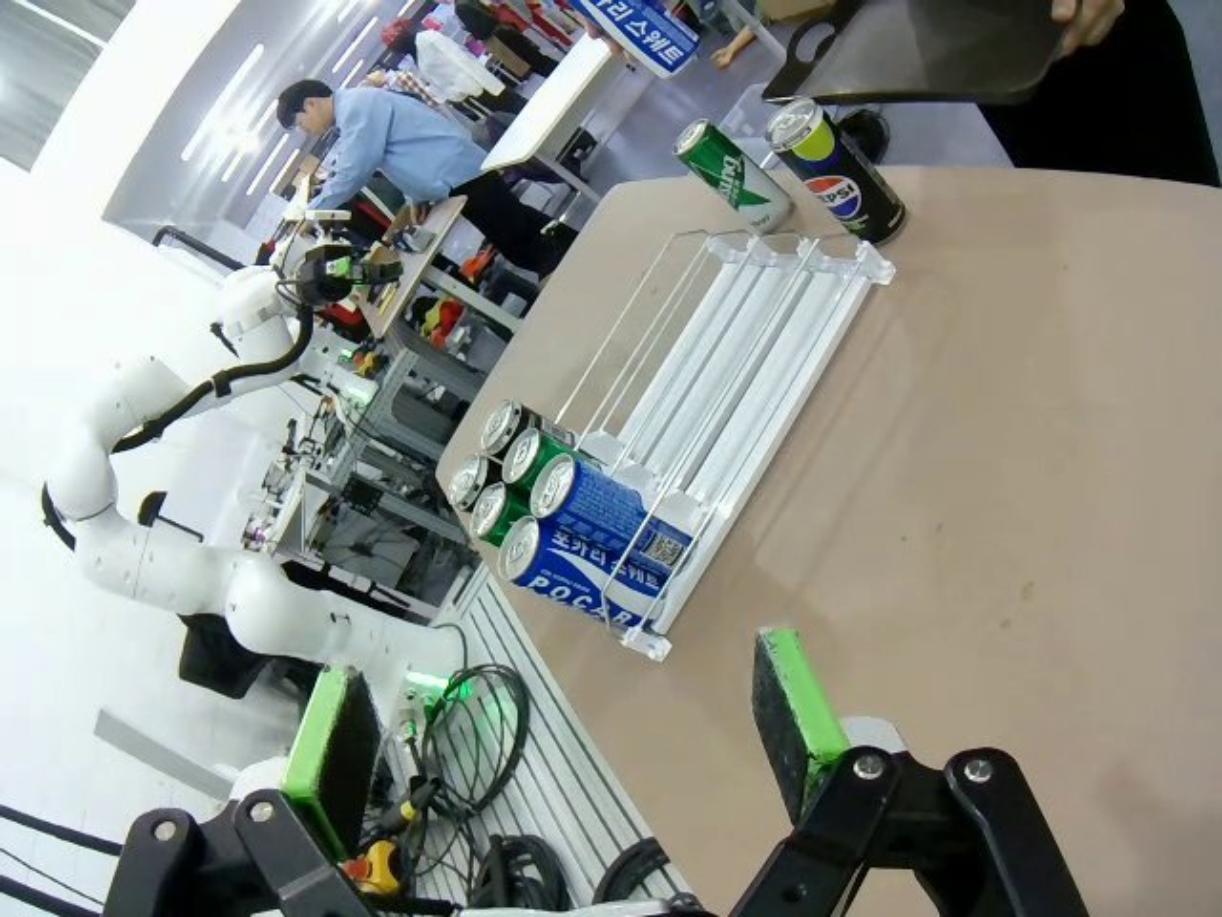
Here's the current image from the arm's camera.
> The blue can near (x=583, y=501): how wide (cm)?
approximately 5.0 centimetres
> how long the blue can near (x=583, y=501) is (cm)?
approximately 13.0 centimetres
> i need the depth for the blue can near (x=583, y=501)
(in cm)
approximately 50.0 centimetres
